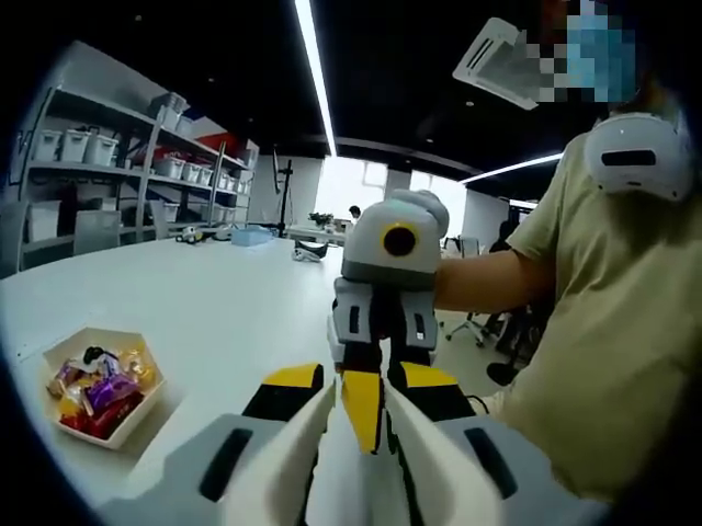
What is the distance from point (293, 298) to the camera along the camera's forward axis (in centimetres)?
56.2

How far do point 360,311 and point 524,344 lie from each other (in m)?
2.224

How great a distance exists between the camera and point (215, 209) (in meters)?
3.137

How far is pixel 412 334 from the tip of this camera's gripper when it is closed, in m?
0.048

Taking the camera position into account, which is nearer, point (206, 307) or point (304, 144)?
point (206, 307)

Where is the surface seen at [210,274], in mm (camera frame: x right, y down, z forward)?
(-448, 36, 611)

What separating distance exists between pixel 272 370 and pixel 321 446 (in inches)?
5.32

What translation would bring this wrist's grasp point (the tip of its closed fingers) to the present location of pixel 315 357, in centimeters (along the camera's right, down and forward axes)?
(-5.9, 9.4, 20.4)

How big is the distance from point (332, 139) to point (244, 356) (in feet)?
15.705

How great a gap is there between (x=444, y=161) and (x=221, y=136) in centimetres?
441.1

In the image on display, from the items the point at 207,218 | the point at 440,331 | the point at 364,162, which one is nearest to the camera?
the point at 440,331

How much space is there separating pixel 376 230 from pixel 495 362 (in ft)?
7.072

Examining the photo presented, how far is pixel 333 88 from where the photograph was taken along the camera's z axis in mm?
2598

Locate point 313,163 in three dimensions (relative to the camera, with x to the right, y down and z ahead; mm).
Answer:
(-1037, -2406, 5200)

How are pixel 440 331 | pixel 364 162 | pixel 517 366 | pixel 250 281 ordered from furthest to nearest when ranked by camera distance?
1. pixel 364 162
2. pixel 440 331
3. pixel 517 366
4. pixel 250 281

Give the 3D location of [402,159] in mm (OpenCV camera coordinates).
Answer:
(1109, -2488, 5104)

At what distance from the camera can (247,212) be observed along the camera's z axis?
426.2cm

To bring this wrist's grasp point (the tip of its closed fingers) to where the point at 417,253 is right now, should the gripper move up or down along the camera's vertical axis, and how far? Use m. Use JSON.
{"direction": "up", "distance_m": 0.057}

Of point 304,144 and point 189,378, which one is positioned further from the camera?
point 304,144

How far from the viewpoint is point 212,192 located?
2.797m

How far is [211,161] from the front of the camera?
2861 mm

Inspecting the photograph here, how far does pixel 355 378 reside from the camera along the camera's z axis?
0.117 metres

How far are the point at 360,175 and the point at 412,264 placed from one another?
5.537 meters

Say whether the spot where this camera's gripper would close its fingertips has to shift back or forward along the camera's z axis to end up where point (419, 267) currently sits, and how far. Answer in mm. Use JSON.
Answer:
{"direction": "forward", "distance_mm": 46}

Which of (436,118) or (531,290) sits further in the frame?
(436,118)

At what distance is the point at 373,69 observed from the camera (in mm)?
2073

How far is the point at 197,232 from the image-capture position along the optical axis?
1.012 metres
